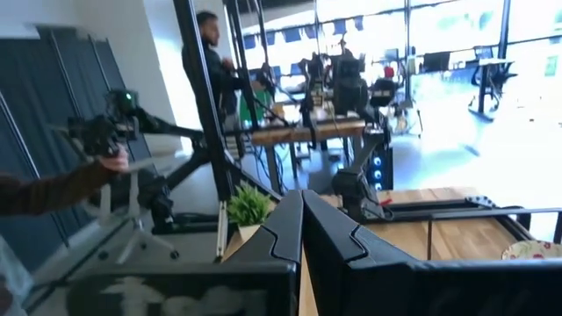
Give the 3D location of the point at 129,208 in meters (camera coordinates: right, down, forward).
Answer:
(-1.024, 0.354, 1.945)

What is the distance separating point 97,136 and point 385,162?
221.3cm

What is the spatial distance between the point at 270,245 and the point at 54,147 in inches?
130.69

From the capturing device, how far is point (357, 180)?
0.79m

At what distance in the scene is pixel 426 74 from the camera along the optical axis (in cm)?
383.9

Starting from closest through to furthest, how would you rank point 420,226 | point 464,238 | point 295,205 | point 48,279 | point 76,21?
point 295,205 < point 464,238 < point 420,226 < point 48,279 < point 76,21

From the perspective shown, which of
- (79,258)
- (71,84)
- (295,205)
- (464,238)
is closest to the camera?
(295,205)

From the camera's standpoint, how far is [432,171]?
2.83 meters

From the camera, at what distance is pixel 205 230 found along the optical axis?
90.6cm

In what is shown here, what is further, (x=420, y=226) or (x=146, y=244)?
(x=146, y=244)

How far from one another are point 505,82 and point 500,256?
4279mm

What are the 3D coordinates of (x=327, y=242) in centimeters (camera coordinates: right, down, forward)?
(1.2, 2.2, 7.2)

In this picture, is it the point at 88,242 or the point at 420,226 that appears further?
the point at 88,242

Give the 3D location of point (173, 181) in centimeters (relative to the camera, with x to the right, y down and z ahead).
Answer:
(-36.7, 8.5, 98.8)

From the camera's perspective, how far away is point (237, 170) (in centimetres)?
79.9

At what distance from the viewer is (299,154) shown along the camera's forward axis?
333.4 cm

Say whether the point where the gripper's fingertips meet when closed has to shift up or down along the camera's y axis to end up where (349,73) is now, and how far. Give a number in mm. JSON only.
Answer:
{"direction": "up", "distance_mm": 196}

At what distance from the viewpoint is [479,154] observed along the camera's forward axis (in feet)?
9.91

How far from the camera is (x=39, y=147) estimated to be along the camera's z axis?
251.6cm

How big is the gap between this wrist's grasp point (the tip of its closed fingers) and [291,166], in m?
3.01

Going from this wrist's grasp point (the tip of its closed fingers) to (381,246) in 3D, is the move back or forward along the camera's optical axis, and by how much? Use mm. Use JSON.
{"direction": "back", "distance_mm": 45}

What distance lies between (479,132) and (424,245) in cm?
358.9

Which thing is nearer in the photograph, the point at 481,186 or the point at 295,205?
the point at 295,205

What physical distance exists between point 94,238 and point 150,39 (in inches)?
92.09

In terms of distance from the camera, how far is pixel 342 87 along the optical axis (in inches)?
23.18

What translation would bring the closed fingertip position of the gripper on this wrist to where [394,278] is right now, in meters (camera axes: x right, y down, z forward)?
(0.006, -0.001, -0.067)

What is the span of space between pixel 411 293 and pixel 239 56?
2.27 metres
